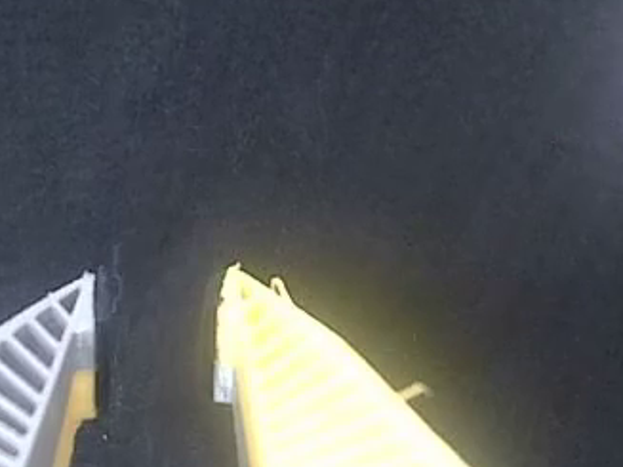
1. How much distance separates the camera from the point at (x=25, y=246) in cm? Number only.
17.9
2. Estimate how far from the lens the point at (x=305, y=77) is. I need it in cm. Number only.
19.8
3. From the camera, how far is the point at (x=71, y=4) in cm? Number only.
18.7
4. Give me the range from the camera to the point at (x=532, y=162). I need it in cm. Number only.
20.8
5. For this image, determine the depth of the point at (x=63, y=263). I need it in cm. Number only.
18.1
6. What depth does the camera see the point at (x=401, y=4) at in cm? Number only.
20.5
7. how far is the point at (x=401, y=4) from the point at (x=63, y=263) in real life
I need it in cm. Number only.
9.8
